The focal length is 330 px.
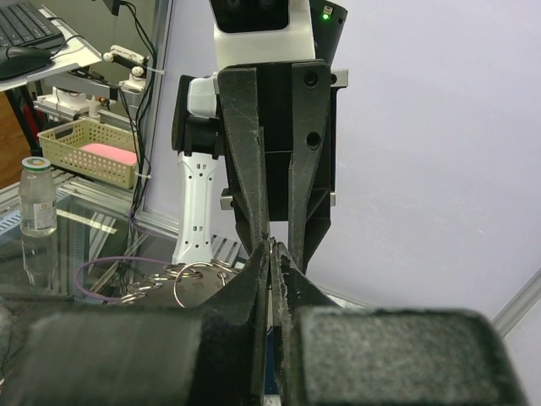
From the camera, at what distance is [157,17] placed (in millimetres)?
679

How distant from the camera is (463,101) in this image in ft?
2.20

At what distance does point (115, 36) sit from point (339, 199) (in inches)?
81.65

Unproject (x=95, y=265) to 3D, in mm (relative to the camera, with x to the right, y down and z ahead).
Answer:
(-381, 125, 705)

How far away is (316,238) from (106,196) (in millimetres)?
858

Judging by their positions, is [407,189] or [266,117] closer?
[266,117]

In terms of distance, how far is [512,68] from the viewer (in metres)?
0.63

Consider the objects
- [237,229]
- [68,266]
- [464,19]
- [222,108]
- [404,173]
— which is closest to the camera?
[222,108]

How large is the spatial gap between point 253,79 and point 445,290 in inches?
34.54

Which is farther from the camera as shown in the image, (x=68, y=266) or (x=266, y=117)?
(x=68, y=266)

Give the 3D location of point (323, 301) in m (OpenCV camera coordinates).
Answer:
(0.012, 0.023, 0.081)

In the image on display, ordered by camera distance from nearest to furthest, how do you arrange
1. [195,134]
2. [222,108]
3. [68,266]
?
1. [222,108]
2. [195,134]
3. [68,266]

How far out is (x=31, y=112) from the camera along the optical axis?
1.42 metres

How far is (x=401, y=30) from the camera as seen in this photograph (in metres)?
0.64

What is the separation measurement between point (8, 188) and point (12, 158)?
108.6cm

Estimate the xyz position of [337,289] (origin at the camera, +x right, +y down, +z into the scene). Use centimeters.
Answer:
(17.9, 23.0, 92.0)

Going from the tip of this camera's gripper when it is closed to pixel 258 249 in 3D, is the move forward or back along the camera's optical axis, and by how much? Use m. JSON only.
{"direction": "back", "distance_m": 0.020}

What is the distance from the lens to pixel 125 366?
0.100 ft

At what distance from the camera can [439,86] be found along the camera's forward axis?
66.7cm

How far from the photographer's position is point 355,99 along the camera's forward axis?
0.70 m

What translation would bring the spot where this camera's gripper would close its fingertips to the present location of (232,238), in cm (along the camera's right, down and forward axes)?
(-11.3, 6.7, 76.3)

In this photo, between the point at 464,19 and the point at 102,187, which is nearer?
the point at 464,19

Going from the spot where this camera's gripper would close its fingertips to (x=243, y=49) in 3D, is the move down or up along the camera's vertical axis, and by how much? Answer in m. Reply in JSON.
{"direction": "up", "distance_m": 0.110}

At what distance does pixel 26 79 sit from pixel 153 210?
0.44m

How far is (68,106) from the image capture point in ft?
4.03

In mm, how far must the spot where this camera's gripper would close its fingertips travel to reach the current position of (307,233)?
63

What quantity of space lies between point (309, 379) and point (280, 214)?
19.5cm
